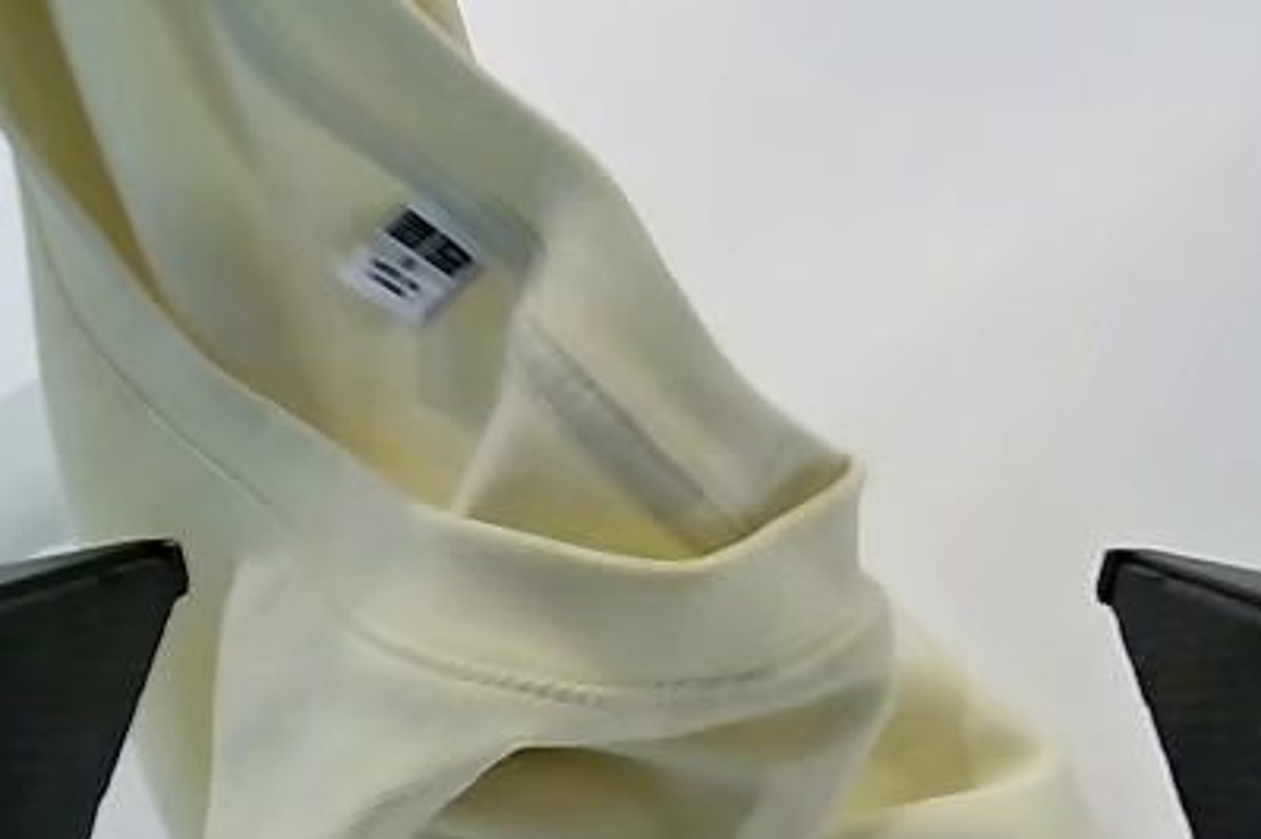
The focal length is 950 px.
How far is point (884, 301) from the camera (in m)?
0.21
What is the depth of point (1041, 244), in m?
0.20
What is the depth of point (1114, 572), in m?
0.09
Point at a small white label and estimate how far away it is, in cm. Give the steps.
Location: (405, 263)
Endpoints: (381, 232), (453, 298)
Span in pixels = sqrt((453 - 381)^2 + (298 - 232)^2) = 98 px
Real span: about 1.2 cm
Distance from the camera = focal length * real span / span in pixels = 950 * 1.2 / 98 = 11.6 cm
